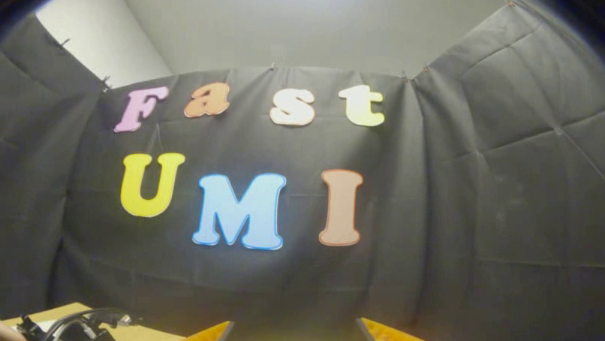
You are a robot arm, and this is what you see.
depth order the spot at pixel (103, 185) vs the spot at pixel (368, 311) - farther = The spot at pixel (103, 185).
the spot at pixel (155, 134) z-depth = 90 cm.
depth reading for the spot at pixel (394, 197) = 77 cm.
